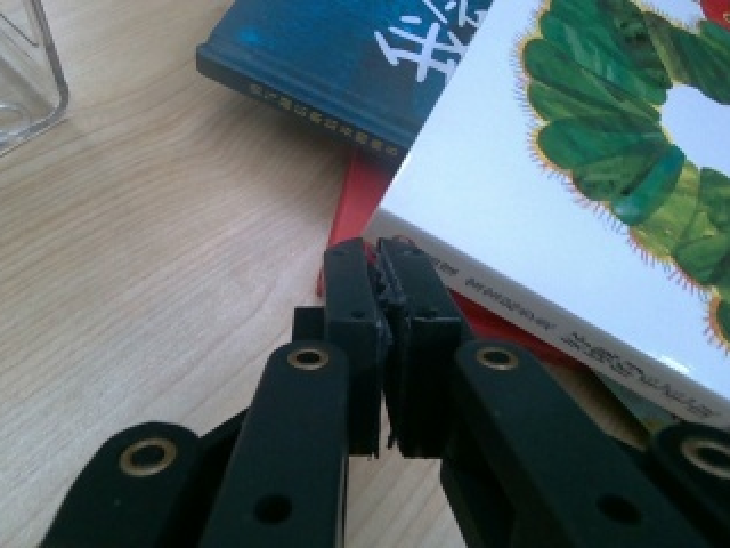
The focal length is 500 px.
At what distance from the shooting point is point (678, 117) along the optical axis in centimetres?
15.4

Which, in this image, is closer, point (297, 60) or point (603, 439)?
point (603, 439)

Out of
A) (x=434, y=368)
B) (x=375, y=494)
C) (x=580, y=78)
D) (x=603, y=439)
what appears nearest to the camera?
(x=603, y=439)

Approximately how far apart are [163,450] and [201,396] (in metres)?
0.071

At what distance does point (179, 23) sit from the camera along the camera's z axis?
0.584 ft

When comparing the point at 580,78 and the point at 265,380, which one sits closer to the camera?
the point at 265,380

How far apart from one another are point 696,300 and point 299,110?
11.4 cm

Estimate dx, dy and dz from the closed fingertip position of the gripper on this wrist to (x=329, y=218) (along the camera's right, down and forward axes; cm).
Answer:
(-1.2, -2.0, 4.8)

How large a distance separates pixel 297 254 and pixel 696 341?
105 mm

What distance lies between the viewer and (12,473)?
0.108 metres

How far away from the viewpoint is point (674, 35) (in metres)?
0.173

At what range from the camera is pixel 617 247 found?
0.128 meters

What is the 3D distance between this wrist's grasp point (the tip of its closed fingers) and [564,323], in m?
0.049

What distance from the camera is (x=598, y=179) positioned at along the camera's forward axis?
13.5 cm

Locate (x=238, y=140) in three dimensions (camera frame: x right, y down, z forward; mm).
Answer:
(-43, -45, 163)

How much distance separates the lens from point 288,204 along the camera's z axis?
0.519ft

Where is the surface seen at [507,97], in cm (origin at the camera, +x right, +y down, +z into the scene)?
(3.9, -4.9, 13.9)

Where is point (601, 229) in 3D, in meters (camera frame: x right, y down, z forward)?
(0.058, -0.011, 0.128)

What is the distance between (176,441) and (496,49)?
0.447ft

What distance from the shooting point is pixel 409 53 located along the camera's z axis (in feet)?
0.522

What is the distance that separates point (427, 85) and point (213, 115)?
0.072 meters

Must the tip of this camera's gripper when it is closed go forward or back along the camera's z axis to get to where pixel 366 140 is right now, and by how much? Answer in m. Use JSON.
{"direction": "forward", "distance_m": 0.032}

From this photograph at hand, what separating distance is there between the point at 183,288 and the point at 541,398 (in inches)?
4.09

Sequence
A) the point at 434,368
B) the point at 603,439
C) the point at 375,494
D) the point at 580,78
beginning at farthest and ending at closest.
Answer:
the point at 580,78 > the point at 375,494 > the point at 434,368 > the point at 603,439

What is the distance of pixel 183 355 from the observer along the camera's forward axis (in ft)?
0.426

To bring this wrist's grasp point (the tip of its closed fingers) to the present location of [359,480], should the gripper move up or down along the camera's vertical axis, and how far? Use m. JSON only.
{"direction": "down", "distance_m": 0.052}

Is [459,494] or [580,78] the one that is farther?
[580,78]
